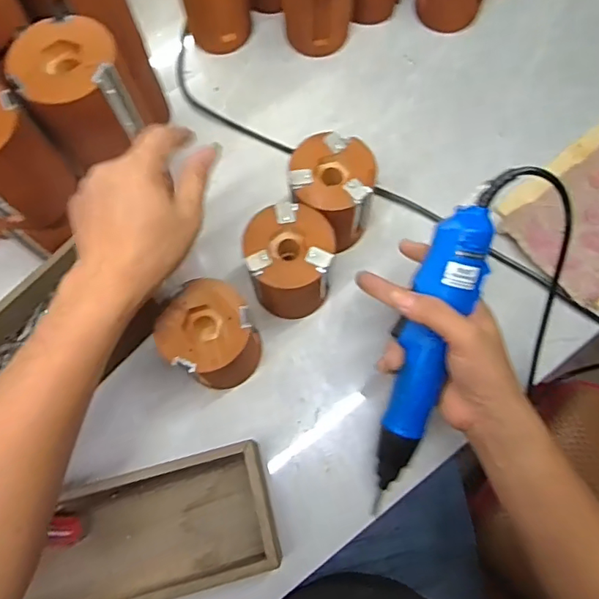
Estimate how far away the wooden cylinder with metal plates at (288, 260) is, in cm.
48.4
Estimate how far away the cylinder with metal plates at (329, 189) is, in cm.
50.2
